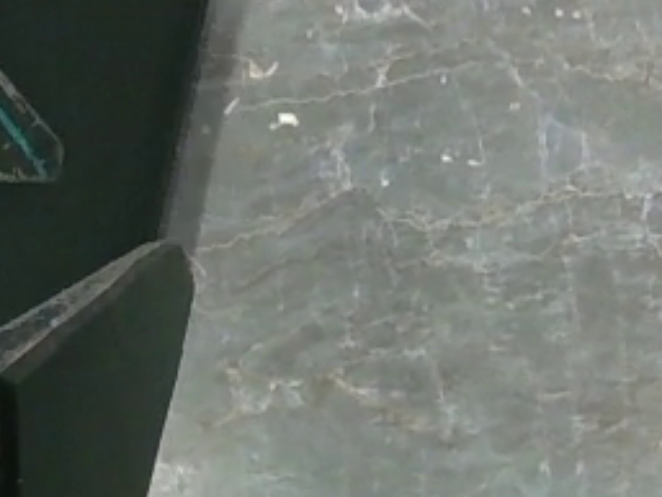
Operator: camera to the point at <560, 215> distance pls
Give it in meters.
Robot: Looks like 0.375 m.
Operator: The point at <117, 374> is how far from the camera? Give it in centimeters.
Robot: Maybe 12.8 cm.
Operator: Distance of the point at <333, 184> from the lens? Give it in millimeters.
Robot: 391 mm or so.
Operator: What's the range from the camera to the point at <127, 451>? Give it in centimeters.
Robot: Looks like 13.3 cm.
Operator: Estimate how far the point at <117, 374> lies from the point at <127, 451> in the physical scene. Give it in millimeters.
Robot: About 11 mm, straight-line.
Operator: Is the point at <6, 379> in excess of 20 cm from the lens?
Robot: nope
